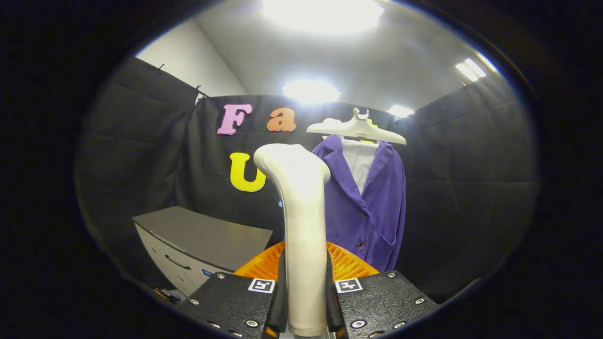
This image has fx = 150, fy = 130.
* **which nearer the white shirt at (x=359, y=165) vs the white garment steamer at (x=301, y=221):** the white garment steamer
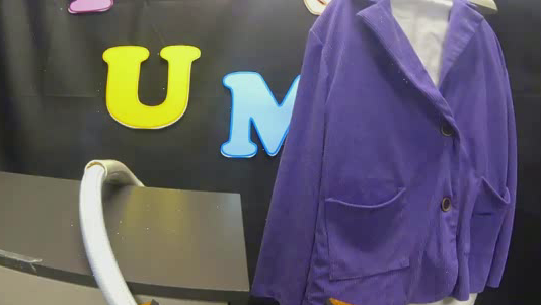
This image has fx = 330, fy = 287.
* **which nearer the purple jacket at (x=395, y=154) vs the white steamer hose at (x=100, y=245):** the white steamer hose
